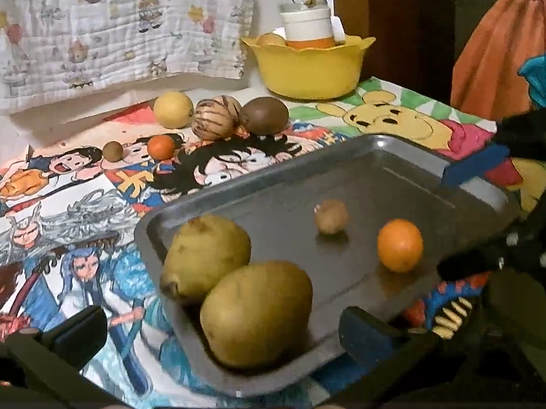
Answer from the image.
estimated width of the striped fruit at (216, 117):
5.1 cm.
estimated depth of the little orange at (160, 147):
42.1 cm.
the yellow bowl at (308, 69)–the cartoon cloth at (33, 224) distance:
42.8 cm.
the kiwi at (263, 116) grip opening:
6.6 cm.
farther from viewpoint the cartoon cloth at (33, 224) vs the kiwi at (263, 116):
The kiwi.
